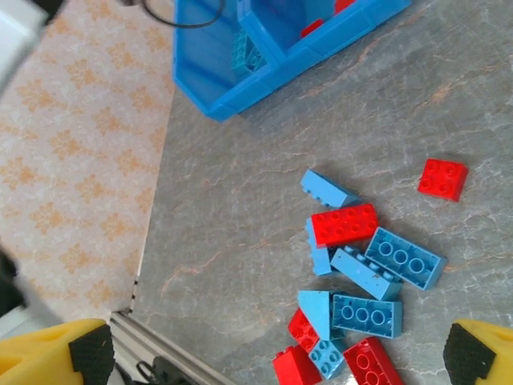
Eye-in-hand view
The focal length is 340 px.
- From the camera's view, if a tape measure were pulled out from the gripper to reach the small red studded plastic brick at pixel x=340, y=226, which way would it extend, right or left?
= right
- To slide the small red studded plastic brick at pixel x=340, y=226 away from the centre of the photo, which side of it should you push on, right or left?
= left
